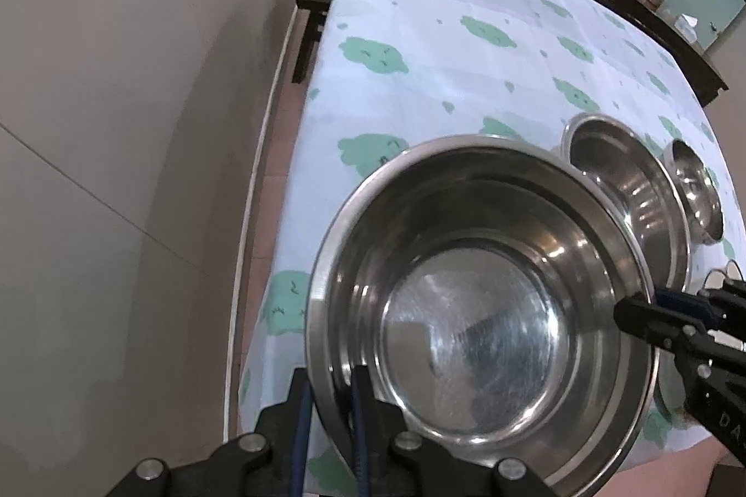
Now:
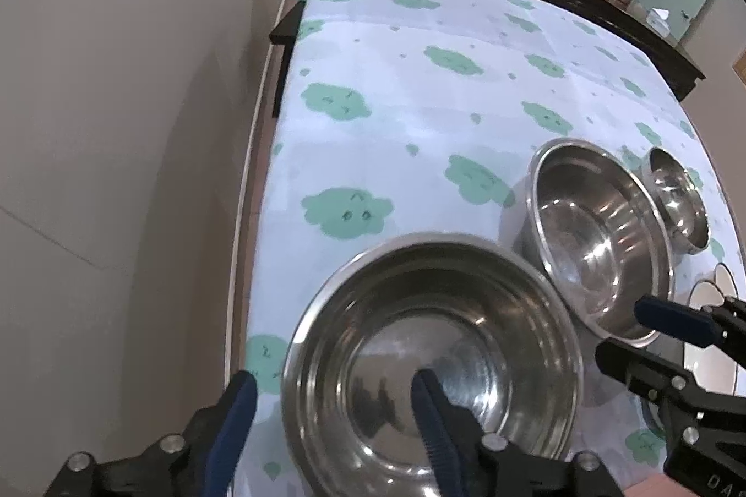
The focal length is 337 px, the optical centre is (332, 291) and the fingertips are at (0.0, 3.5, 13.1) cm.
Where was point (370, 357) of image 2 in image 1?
[409, 298]
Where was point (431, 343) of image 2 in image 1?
[479, 281]
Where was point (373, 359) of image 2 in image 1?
[412, 300]
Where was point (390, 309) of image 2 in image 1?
[430, 238]
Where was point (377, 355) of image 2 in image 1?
[418, 293]
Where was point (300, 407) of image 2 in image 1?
[328, 349]
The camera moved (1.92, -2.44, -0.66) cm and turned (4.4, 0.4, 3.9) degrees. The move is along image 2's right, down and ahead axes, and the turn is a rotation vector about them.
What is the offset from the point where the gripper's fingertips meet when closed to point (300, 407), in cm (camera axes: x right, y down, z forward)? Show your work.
Same point in image 1: (328, 349)
Lens distortion: too large to triangulate
Depth by eye ≈ 16.2 cm
Right of the camera ≈ -1.6 cm
Down from the camera ≈ 5.8 cm
From the fingertips = (right, down, depth) - fingertips = (-1.6, 5.8, 16.2) - (0.0, 3.5, 13.1) = (-1.6, 2.3, 3.1) cm
If I closed now, would that point be between the fingertips? no
